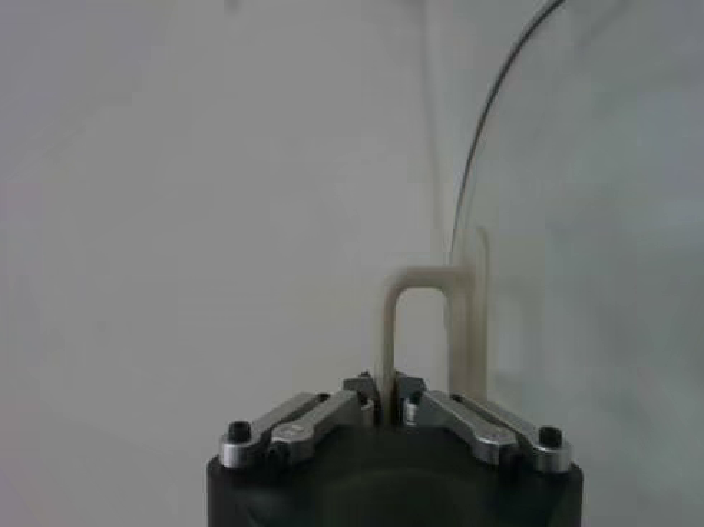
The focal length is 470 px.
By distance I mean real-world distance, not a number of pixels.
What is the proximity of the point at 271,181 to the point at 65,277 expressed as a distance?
10.97 inches

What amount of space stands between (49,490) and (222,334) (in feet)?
0.953

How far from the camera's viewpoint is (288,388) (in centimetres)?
58.7

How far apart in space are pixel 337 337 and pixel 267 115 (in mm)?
287

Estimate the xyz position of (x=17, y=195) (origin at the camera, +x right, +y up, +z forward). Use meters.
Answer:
(-0.408, 0.083, 0.582)

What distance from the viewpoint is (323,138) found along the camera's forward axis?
0.588 metres

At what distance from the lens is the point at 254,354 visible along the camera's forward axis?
0.587m

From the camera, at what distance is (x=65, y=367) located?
583 mm

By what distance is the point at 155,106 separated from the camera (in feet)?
1.913

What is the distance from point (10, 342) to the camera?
582 millimetres

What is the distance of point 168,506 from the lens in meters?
0.587

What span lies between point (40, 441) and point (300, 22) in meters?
0.609

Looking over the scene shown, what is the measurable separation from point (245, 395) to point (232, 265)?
6.39 inches

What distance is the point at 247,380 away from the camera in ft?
1.925

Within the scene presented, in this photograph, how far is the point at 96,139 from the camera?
58.2 centimetres

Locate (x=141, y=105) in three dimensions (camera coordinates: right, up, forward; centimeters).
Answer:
(-25.7, 19.3, 58.3)

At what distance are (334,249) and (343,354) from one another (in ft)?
0.428

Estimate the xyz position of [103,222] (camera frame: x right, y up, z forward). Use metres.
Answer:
(-0.303, 0.050, 0.583)
